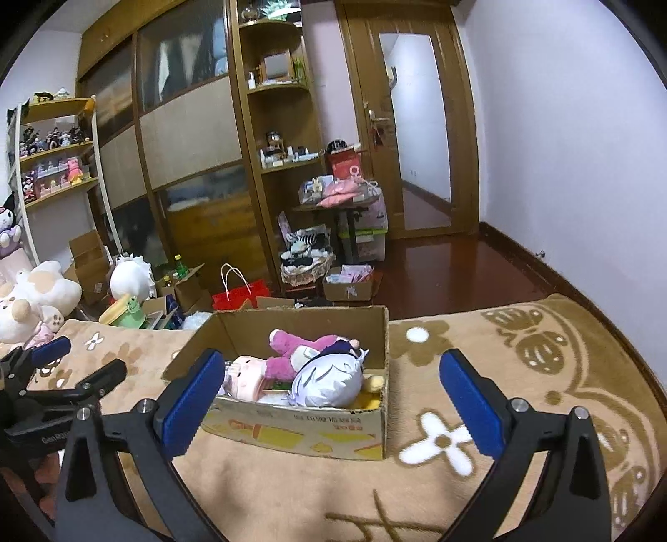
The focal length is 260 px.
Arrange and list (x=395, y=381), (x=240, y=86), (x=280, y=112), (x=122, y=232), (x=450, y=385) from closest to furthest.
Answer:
(x=450, y=385)
(x=395, y=381)
(x=240, y=86)
(x=280, y=112)
(x=122, y=232)

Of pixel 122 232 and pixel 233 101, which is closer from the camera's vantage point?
pixel 233 101

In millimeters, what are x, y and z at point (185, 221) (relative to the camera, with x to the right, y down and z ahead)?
(-900, -344, 1369)

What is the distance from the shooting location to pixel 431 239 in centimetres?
192.9

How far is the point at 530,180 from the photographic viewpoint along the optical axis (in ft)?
3.693

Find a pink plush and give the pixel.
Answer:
(300,355)

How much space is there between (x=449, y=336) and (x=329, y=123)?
1.651 m

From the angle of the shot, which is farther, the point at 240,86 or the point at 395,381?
the point at 240,86

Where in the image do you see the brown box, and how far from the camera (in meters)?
[292,430], 0.208 meters

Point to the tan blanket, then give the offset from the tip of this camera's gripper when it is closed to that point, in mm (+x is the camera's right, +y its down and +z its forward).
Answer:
(510, 365), offset (247, 85, 152)

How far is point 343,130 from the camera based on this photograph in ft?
5.129

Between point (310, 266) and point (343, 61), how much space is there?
146.3cm

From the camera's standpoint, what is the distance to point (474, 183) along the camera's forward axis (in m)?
1.692

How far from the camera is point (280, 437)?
0.222 meters

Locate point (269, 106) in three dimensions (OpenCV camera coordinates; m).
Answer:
(-0.357, -0.977, 1.209)

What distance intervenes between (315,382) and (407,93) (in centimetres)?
196.7

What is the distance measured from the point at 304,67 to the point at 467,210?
5.116ft

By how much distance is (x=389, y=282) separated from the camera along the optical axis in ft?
4.733

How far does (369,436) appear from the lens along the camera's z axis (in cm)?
19.4

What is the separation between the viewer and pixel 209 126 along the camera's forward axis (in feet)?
3.436
